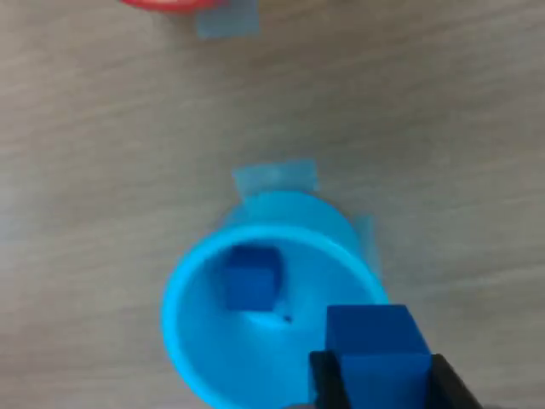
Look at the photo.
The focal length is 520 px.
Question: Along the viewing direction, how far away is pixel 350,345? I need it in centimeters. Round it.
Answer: About 14 centimeters.

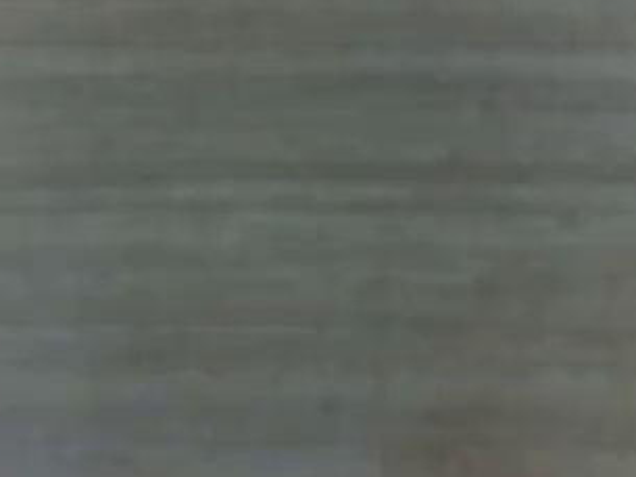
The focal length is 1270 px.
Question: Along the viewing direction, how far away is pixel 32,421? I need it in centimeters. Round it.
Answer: About 16 centimeters.

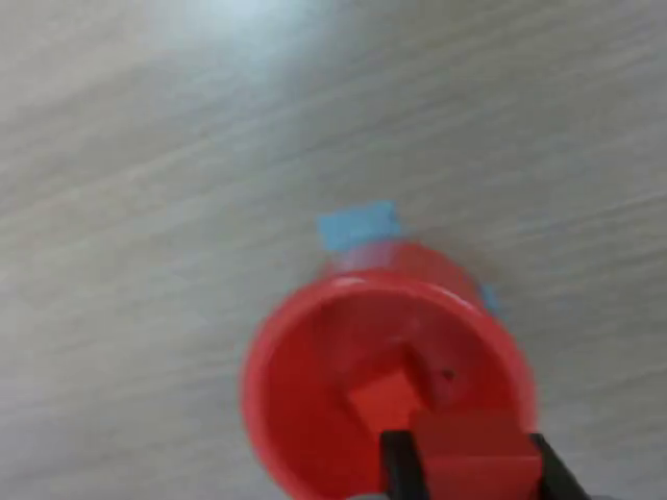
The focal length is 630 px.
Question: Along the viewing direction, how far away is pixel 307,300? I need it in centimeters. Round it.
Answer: About 20 centimeters.

